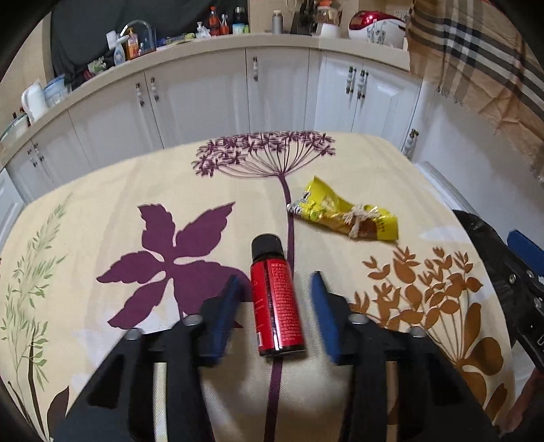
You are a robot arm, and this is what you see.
Quick one: how much further out is the spot at (x=194, y=58) than the spot at (x=362, y=334)? (Unit: cm) Roughly is fine. Reply in plain English.
Answer: About 52 cm.
Give the depth of the spot at (x=125, y=159) relative to the camera. (Unit: cm) Roughly is fine. Reply in plain English.
Answer: It's about 79 cm away.
Find which of the spot at (x=259, y=71) and the spot at (x=379, y=70) lies farther from the camera. Reply in plain English.
Answer: The more distant is the spot at (x=259, y=71).
Of the spot at (x=239, y=338) and the spot at (x=166, y=125), is the latter farther from the camera? (Y/N)
Answer: Y.
how far apart the spot at (x=166, y=125) and the spot at (x=239, y=338)
(Unit: cm) Roughly is fine. Reply in plain English.
Answer: Straight line: 97 cm.
